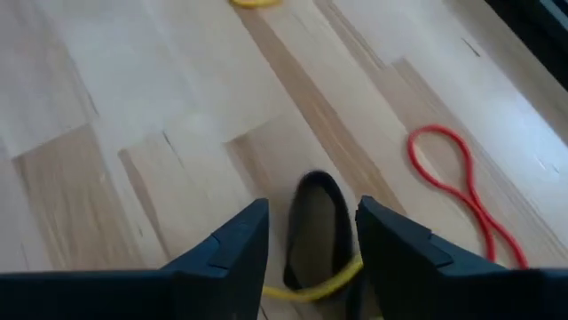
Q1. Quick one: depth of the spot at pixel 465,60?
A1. I'd estimate 16.6 centimetres.

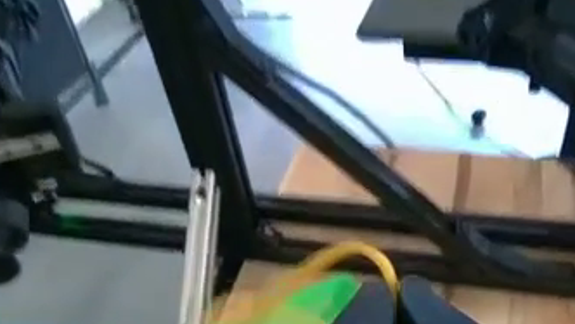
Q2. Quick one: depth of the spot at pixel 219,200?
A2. I'd estimate 48.6 centimetres.

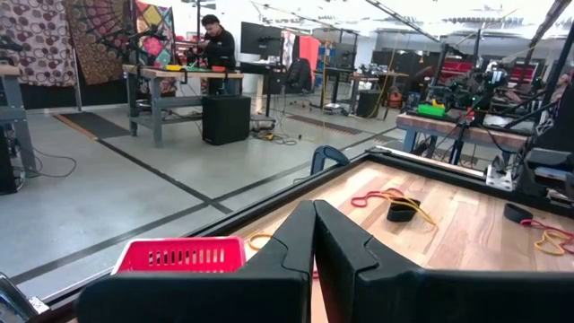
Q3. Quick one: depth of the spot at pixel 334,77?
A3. I'd estimate 537.8 centimetres.

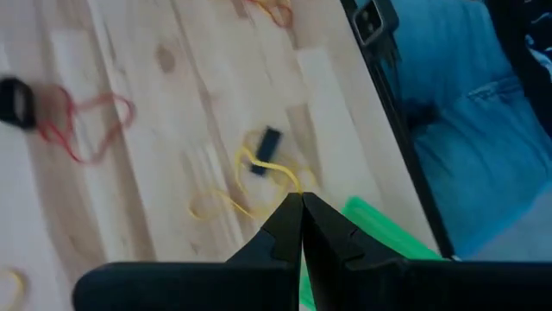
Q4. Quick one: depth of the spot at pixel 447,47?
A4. I'd estimate 50.4 centimetres.

